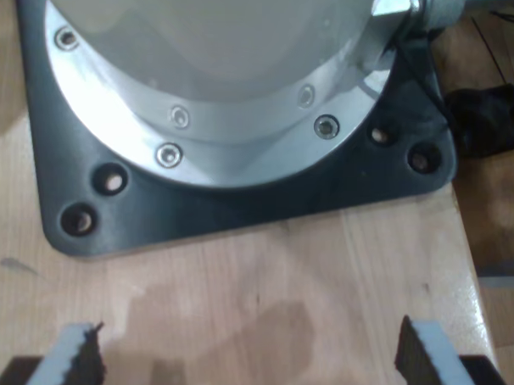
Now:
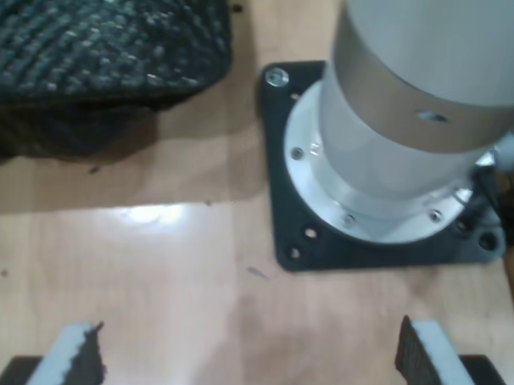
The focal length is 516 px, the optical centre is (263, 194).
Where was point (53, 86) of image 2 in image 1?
out of view
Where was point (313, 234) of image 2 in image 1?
[114, 182]
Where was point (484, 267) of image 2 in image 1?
[421, 203]
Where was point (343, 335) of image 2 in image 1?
[181, 355]
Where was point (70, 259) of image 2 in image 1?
out of view
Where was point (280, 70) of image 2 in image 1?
out of view
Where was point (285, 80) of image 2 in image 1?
out of view
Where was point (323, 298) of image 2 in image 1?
[142, 296]
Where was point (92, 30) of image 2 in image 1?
out of view
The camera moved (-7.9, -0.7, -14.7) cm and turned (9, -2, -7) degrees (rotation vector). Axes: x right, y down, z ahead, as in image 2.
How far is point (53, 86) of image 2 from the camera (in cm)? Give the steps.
Match in image 1: out of view, so can't triangulate
Depth by eye ≈ 25.9 cm
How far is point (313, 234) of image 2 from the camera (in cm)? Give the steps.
Match in image 1: (114, 182)
Lens distortion: small
Without the rotation = (114, 182) rotated by (-9, 2, 7) degrees = (130, 246)
Disparity in x = 130 - 313 = -183 px
Pixels from centre = 130 - 263 = -133 px
Depth = (focal length × move right - pixels from centre × move ahead) / disparity = (516 × (-7.9) - (-133) × (-14.7)) / (-183) = (-4076.4 - 1955.1) / (-183) = -6031.5 / (-183) = 33.0 cm
